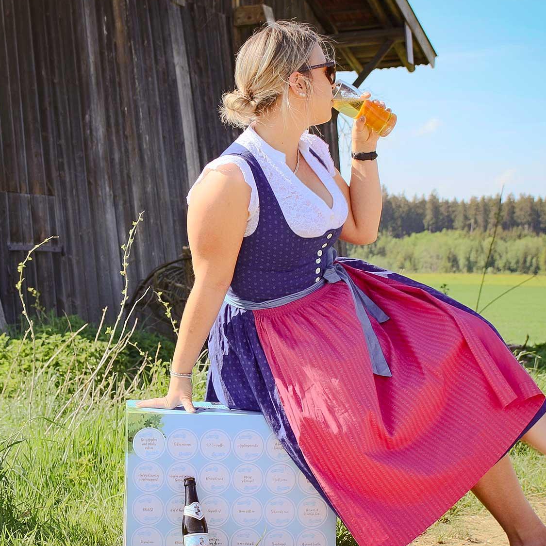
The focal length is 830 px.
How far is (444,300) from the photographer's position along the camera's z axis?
2.60 metres

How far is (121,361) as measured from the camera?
5.34 m

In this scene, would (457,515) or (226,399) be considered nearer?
(226,399)

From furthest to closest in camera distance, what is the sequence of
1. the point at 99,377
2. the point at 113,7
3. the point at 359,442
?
the point at 113,7, the point at 99,377, the point at 359,442

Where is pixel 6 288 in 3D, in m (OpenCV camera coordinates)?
(-1.97, 0.12, 6.17)

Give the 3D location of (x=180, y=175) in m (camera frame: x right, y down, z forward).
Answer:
(-0.92, -0.97, 8.34)

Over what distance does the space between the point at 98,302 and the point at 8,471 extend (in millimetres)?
4357

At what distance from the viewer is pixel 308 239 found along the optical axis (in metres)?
2.53

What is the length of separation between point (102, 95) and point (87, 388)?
14.1 feet

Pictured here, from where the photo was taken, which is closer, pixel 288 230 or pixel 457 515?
pixel 288 230

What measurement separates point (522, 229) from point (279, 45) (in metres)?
10.1

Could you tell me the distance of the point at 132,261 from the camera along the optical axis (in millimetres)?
7659

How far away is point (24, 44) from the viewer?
255 inches

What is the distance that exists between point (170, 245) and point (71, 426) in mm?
5129

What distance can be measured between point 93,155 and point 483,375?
213 inches

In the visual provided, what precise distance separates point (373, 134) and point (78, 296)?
4584 mm

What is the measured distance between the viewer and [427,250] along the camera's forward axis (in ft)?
42.3

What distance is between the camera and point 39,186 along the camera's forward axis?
6.58 m

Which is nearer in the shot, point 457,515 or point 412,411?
point 412,411

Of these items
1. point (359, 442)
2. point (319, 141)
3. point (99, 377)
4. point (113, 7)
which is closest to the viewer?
point (359, 442)

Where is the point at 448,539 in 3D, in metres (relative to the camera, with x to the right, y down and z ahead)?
(0.63, 0.95, 2.95)

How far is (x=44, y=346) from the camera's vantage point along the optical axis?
5.05m

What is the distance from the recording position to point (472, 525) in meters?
3.16
